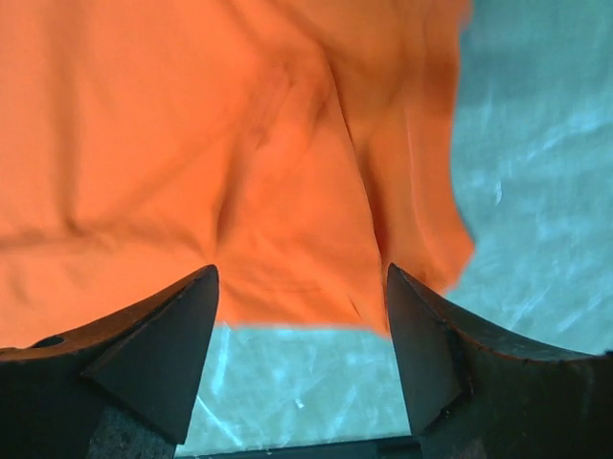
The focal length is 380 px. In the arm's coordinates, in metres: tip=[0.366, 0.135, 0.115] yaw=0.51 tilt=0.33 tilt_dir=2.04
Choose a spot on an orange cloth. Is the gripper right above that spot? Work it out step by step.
Orange cloth: pixel (262, 139)
Going straight down, the gripper lands at: (305, 174)
Offset right in the image ≈ -0.025 m
Offset up in the image ≈ 0.023 m
Image right, in the arm's axes = (cos(yaw), sin(yaw)) = (cos(0.51), sin(0.51)) = (0.873, 0.488)
Image up, in the arm's axes = (-sin(yaw), cos(yaw)) = (-0.488, 0.873)
Move = offset right * image right + offset up * image up = -0.025 * (0.873, 0.488) + 0.023 * (-0.488, 0.873) = (-0.033, 0.008) m
Target = tip + move = (0.366, 0.135) + (-0.033, 0.008) = (0.333, 0.143) m
Distance to move = sqrt((-0.033)^2 + 0.008^2) = 0.034 m
Lined up (within 0.02 m)? 0.034 >= 0.02, so no
